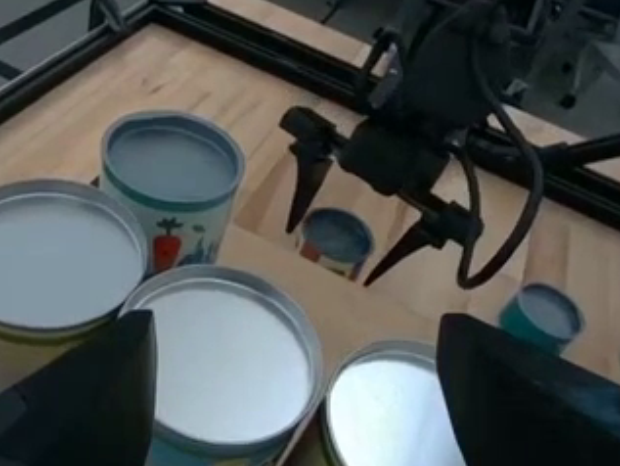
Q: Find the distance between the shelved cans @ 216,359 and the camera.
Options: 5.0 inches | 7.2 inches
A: 7.2 inches
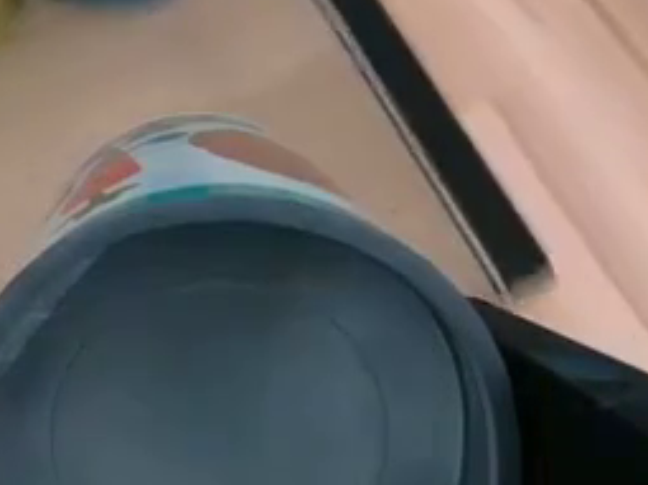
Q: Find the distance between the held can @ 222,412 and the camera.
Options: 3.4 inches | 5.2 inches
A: 3.4 inches
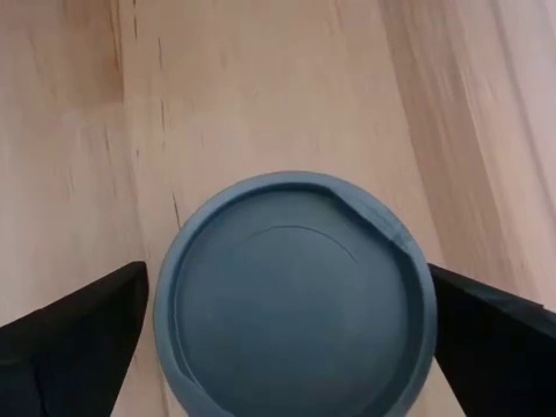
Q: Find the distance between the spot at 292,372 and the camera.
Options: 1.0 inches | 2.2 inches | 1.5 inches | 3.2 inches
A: 3.2 inches
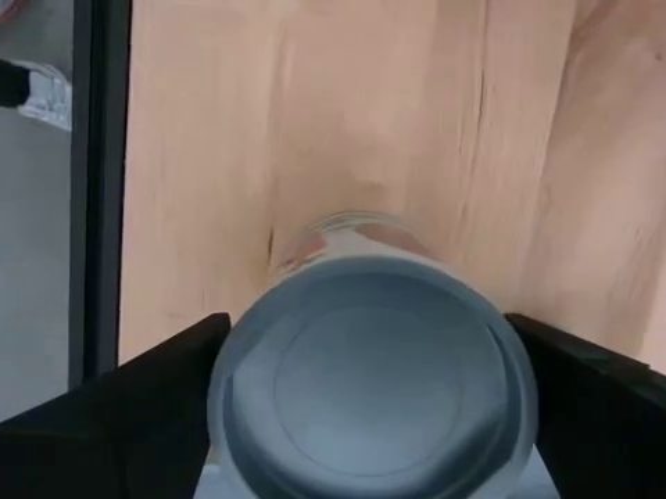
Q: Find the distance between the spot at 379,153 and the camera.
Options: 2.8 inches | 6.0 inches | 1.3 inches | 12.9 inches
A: 6.0 inches
